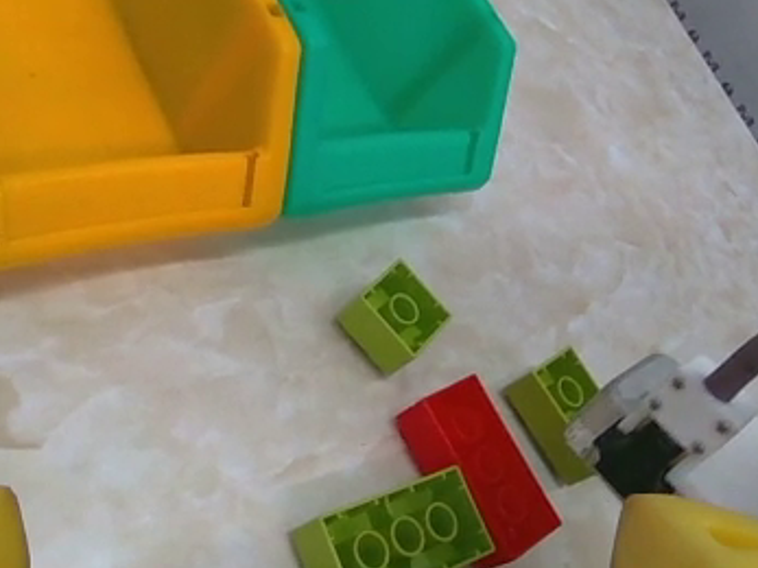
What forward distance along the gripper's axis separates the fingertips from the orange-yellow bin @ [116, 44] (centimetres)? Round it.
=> Roughly 29 cm ahead of the tips.
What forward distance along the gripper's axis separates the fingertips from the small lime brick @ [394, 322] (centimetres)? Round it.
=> Roughly 21 cm ahead of the tips.
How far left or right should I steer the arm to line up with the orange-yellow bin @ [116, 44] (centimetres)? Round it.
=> Something like 9 cm left.
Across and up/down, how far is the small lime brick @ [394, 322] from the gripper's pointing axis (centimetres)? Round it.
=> Go 3 cm right and 11 cm down.
